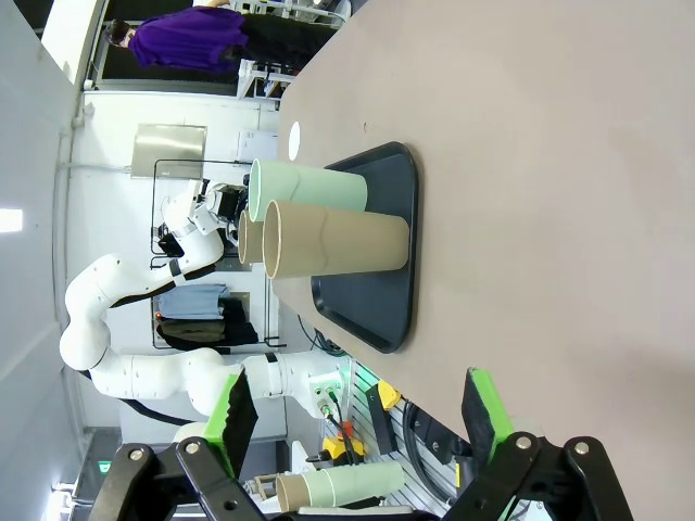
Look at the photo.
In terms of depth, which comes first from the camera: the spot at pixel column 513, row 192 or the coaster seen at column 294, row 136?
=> The spot at pixel column 513, row 192 is the nearer one.
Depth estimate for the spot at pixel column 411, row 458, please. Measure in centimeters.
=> It's about 69.8 centimeters away.
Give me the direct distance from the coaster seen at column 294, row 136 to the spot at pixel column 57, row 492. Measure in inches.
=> It's about 150.4 inches.
